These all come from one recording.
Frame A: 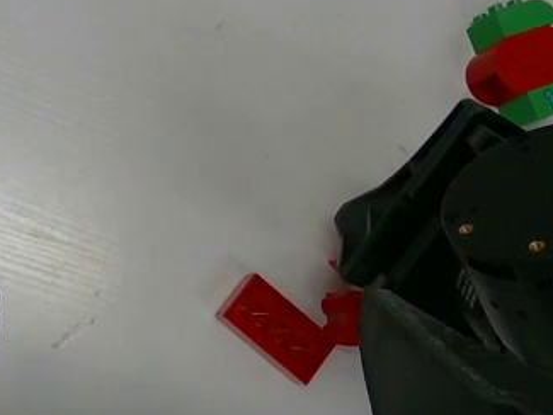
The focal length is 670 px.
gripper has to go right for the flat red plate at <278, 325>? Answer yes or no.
yes
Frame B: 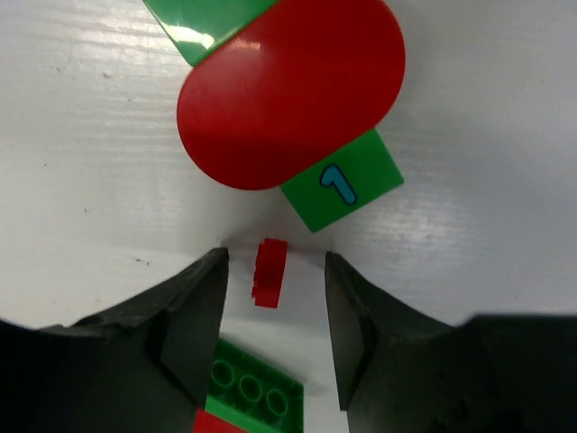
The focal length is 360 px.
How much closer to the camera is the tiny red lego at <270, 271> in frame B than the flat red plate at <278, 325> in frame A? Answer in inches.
9.5
